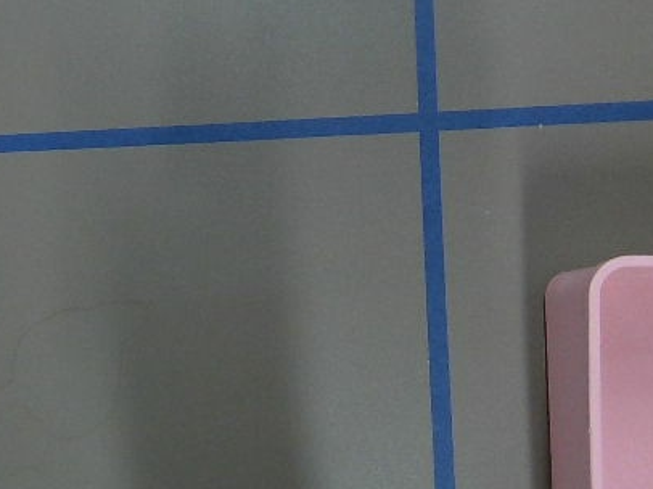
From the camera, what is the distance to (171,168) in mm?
400

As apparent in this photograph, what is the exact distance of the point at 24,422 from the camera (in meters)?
0.403

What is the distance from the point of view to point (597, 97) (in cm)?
39.4

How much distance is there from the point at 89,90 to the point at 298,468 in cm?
23.4

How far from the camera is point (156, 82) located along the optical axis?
0.400 meters

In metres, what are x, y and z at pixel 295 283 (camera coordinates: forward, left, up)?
(0.398, 0.017, -0.021)

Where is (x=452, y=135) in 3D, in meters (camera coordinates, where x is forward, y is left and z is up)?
(0.396, -0.066, 0.057)

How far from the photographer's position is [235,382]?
39.9cm

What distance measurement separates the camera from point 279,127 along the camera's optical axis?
1.308 feet

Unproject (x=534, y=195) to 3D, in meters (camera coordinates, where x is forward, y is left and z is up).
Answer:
(0.395, -0.107, 0.026)

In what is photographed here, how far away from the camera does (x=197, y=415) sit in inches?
15.73

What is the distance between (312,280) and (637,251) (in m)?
0.166

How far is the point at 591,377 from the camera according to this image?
11.69 inches

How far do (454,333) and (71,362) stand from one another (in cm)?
20.6

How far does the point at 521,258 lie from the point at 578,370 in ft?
0.290

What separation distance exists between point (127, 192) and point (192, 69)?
76 millimetres

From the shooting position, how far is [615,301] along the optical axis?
391 mm

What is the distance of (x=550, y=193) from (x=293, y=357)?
0.159 meters
